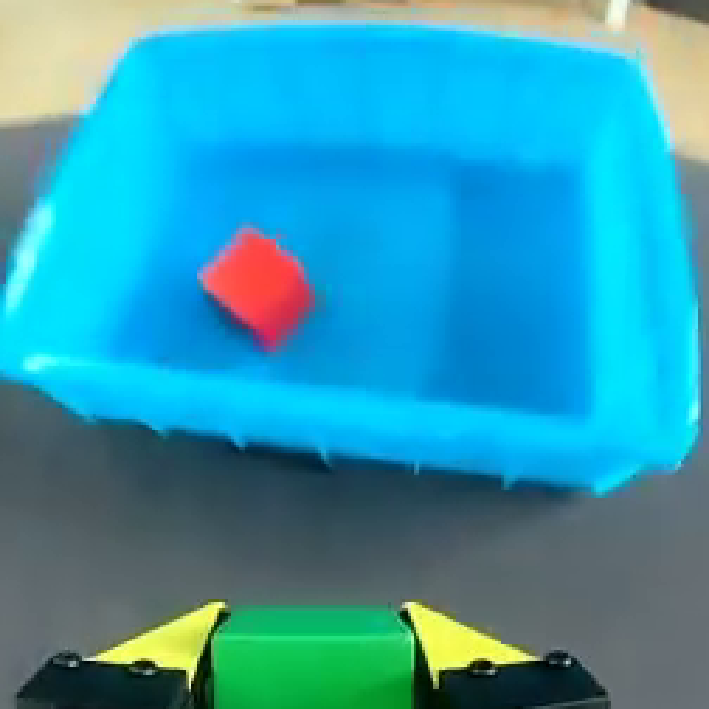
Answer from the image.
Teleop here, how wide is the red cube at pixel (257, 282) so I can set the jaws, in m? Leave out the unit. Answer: 0.042
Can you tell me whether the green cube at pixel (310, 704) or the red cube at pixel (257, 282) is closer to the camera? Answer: green cube
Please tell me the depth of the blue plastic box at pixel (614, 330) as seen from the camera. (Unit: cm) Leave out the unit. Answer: 20.5
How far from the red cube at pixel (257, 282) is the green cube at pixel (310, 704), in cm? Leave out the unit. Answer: 16.1
